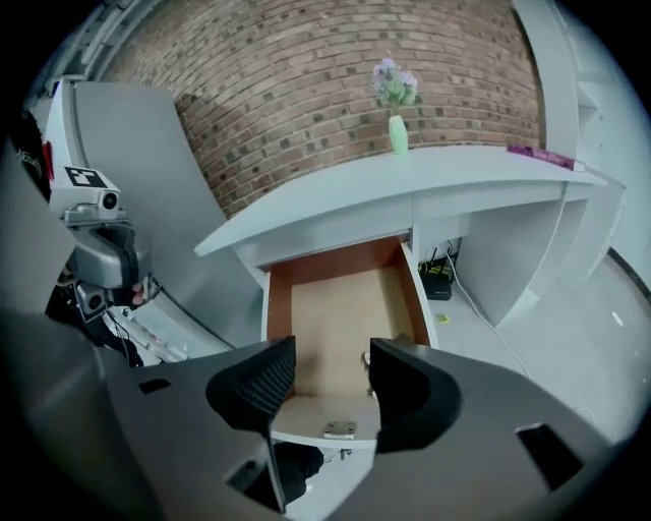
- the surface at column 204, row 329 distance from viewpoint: 49.6 centimeters
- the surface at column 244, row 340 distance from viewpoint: 69.4 centimeters
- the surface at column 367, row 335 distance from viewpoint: 31.3 centimeters
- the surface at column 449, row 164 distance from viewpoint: 19.8 centimeters
